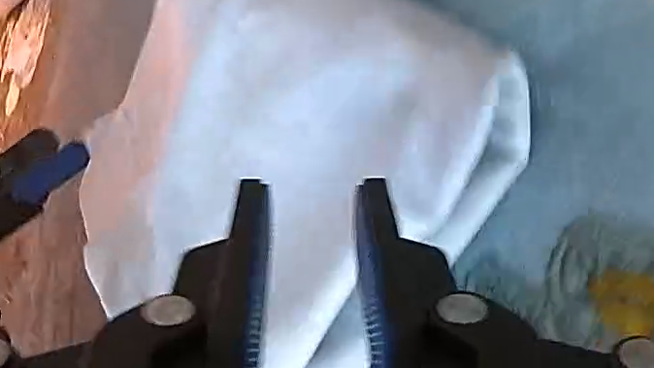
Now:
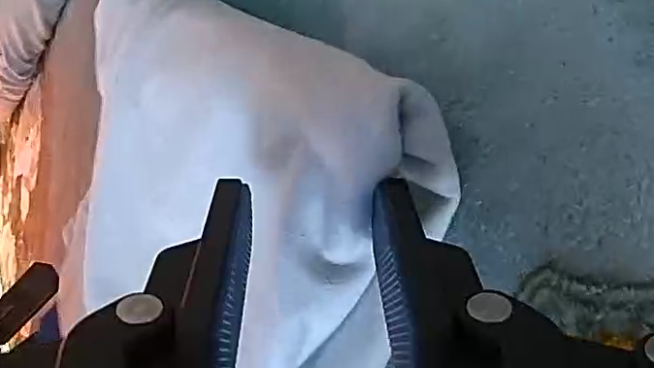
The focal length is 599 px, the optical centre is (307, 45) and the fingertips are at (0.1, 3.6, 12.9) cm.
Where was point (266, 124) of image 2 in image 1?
[388, 77]
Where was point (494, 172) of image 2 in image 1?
[558, 142]
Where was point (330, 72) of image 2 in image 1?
[455, 44]
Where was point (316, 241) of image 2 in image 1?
[413, 177]
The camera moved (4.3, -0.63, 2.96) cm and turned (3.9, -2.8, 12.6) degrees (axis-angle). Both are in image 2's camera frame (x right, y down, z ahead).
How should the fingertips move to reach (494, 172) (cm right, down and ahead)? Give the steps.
In image 1: (558, 142)
Lens distortion: too large to triangulate
Estimated depth: about 11.5 cm
Right of the camera: about 3.8 cm
Down from the camera: about 2.6 cm
Offset = (right, down, depth) - fingertips = (3.8, 2.6, 11.5) - (0.1, 3.6, 12.9) = (3.7, -1.0, -1.4) cm
Is that point where the fingertips would close? maybe
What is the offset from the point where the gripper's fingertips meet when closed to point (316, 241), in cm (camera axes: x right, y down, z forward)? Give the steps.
In image 1: (413, 177)
Lens distortion: small
Corrected for the turn = (413, 177) rotated by (-3.9, 2.8, -12.6) degrees = (477, 191)
Parallax in x = 477 - 316 = 161 px
Pixels from centre = 477 - 307 = 170 px
Depth = (focal length * move right - pixels from centre * move ahead) / parallax = (599 * 4.3 - 170 * 2.96) / 161 = (2575.7 - 503.2) / 161 = 2072.5 / 161 = 12.9 cm
Right of the camera: about 0.2 cm
Down from the camera: about 4.4 cm
Offset = (right, down, depth) - fingertips = (0.2, 4.4, 12.9) - (0.1, 3.6, 12.9) = (0.1, 0.8, 0.0) cm
Is that point where the fingertips would close? yes
